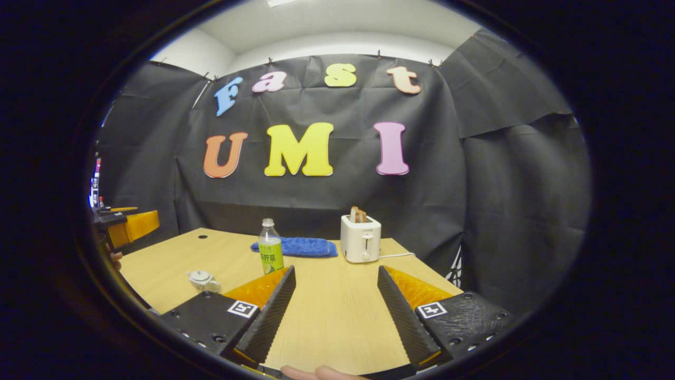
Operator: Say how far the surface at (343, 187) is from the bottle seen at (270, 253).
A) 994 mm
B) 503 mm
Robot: B) 503 mm
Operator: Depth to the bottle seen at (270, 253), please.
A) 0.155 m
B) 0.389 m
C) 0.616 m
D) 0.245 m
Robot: B) 0.389 m
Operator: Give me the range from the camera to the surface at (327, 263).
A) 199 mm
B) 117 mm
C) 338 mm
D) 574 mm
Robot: D) 574 mm
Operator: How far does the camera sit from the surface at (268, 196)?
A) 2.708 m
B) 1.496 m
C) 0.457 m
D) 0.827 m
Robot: D) 0.827 m
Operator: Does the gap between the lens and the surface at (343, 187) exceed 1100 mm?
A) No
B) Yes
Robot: A) No
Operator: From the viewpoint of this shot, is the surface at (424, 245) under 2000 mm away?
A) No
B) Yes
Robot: B) Yes
